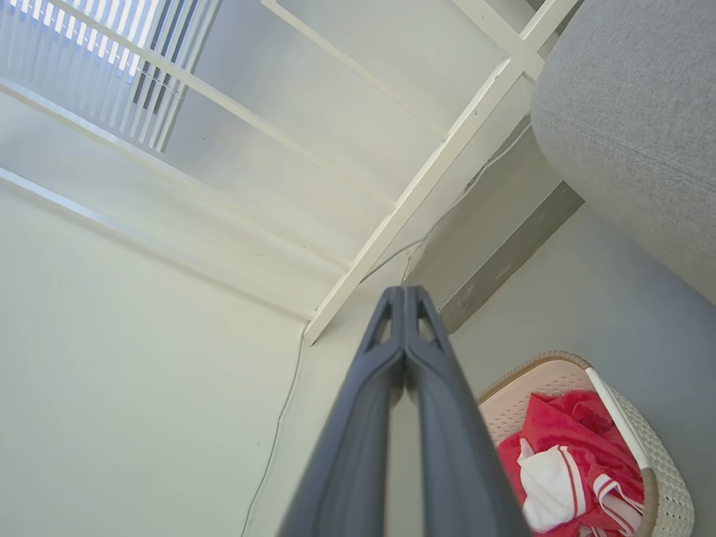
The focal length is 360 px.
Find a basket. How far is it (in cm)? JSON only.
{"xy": [556, 374], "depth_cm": 45.7}
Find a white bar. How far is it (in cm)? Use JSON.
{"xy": [506, 73], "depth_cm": 70.6}
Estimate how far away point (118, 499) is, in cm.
79.2
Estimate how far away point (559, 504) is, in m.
0.414
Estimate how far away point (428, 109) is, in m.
0.969
